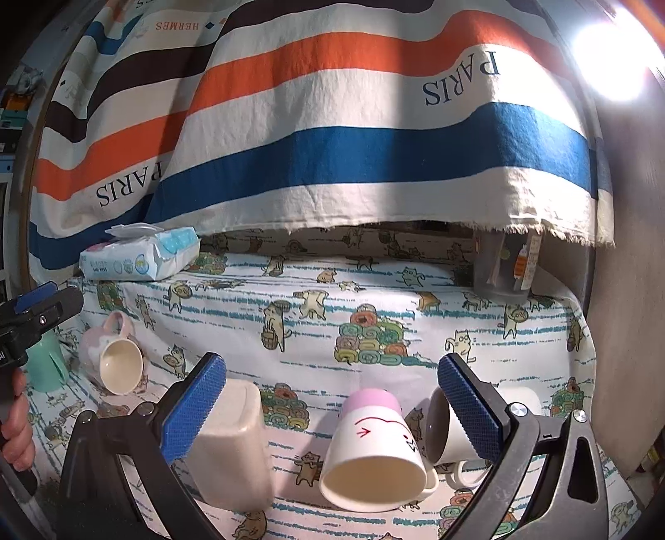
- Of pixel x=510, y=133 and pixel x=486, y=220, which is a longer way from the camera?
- Pixel x=486, y=220
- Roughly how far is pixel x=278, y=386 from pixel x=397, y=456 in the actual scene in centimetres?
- Roughly 16.4 centimetres
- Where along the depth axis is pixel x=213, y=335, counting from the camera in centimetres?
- Roughly 26.5 centimetres
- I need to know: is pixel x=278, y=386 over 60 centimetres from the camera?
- Nope
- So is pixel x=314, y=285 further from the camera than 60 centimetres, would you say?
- Nope
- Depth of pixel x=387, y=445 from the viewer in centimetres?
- Roughly 14.4 centimetres
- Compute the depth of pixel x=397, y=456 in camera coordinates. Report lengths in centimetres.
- Roughly 13.3 centimetres
